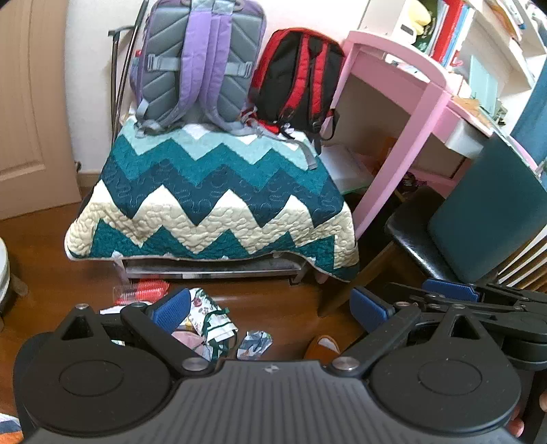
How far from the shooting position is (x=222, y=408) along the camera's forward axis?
0.044 m

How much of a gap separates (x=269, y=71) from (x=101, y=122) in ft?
2.091

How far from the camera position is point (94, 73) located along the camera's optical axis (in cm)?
60.2

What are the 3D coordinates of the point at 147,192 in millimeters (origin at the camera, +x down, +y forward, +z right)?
(-71, 493, -257)

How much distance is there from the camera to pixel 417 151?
51.7 centimetres

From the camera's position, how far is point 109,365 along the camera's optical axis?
0.165 feet

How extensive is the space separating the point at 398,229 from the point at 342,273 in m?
0.264

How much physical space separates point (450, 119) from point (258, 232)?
1.704 ft

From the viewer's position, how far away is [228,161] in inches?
25.24

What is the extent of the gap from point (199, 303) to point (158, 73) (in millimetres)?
651

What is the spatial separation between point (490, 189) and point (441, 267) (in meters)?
0.209

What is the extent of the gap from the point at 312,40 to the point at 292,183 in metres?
0.503

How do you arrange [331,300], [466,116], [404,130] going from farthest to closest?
[331,300] → [404,130] → [466,116]

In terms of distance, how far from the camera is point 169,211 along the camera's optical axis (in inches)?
19.63

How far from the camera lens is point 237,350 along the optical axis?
68.7 cm

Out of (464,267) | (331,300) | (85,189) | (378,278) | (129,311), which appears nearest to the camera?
(129,311)

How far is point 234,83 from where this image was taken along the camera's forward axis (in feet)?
2.074

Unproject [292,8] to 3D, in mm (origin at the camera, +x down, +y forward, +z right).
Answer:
(-708, 610, 71)

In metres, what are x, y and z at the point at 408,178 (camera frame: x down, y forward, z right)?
(-0.211, 1.016, 0.617)

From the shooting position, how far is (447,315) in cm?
7.8

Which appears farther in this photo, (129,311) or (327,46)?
(327,46)

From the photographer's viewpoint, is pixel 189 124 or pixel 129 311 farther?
pixel 189 124

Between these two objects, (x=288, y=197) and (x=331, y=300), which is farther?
(x=331, y=300)
